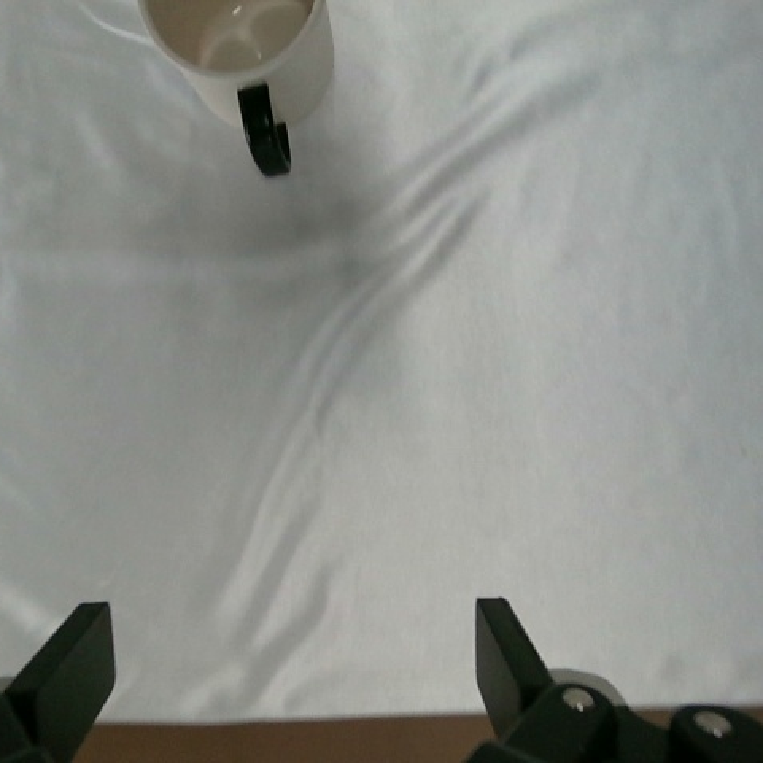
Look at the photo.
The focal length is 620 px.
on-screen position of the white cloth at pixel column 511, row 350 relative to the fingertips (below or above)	Above.
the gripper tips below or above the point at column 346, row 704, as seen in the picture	Above.
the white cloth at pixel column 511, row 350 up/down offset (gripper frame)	5.6 centimetres up.
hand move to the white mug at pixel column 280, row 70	1.4 centimetres to the left, 19.4 centimetres up, 15.5 centimetres forward.
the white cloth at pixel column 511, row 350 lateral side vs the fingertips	Right.
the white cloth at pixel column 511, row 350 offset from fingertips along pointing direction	21.1 centimetres.
